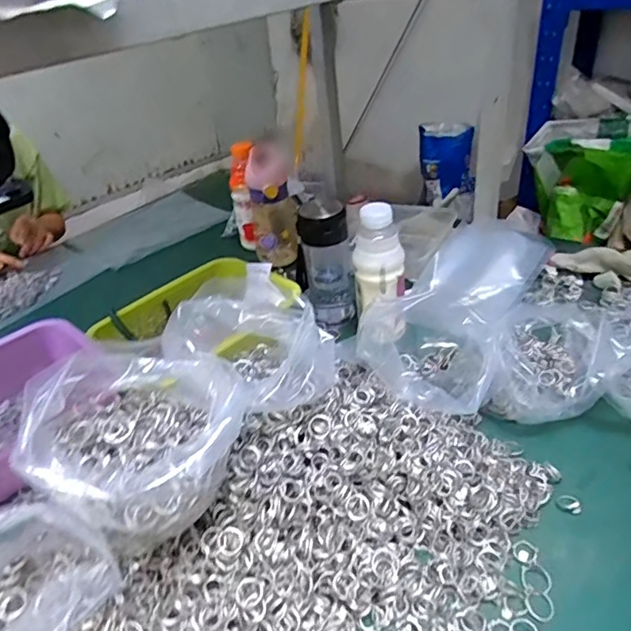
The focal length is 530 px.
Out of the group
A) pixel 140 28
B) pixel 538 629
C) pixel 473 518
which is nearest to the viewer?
pixel 140 28

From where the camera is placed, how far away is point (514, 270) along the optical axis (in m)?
0.818

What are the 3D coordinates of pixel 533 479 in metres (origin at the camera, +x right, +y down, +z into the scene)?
(0.214, 0.161, 0.516)

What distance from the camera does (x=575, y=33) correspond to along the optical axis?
6.419 feet

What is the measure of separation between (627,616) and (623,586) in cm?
2.5

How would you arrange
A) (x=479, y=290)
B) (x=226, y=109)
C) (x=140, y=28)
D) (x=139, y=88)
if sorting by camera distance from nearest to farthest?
(x=140, y=28)
(x=479, y=290)
(x=139, y=88)
(x=226, y=109)

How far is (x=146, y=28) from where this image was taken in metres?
0.367

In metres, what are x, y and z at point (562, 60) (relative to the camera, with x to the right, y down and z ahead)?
(0.822, -0.848, 1.760)

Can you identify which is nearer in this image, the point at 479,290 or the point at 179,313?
the point at 179,313

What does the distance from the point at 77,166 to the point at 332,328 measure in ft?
5.346

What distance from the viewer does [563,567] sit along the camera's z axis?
462 millimetres

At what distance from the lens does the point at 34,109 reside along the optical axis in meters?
1.798

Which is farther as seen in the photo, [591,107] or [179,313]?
[591,107]

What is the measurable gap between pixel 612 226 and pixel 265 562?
1635 mm

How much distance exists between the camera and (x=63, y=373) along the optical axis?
0.385m

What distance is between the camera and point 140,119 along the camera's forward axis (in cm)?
209.4

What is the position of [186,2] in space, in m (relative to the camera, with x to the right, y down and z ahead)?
(-0.093, -0.224, 0.379)

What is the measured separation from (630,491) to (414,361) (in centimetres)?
26.3

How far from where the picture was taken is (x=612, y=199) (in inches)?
64.60

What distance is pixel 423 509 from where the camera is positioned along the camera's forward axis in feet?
1.589

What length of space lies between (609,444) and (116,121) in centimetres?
202.4

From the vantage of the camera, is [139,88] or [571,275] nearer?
[571,275]

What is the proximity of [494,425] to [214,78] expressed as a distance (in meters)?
2.118
